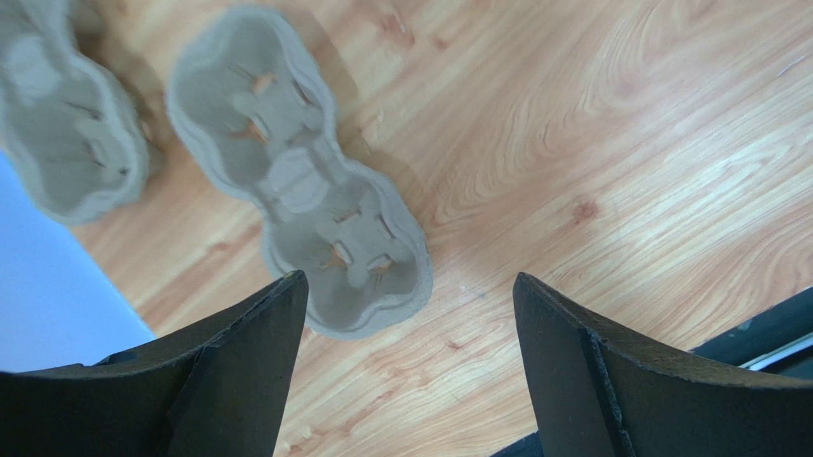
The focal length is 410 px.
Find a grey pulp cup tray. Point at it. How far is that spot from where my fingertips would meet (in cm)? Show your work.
Where the fingertips would meet: at (410, 285), depth ≈ 14.9 cm
Grey pulp cup tray: at (296, 181), depth ≈ 25.6 cm
Ahead = object depth - fingertip depth = 25.6 - 14.9 = 10.7 cm
Right of the fingertips ≈ -7.1 cm
Down from the fingertips ≈ -5.1 cm
Total distance = √(ahead² + right² + down²) = √(10.7² + (-7.1)² + (-5.1)²) = 13.8 cm
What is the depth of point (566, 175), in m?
0.263
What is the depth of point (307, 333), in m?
0.329
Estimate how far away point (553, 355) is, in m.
0.108
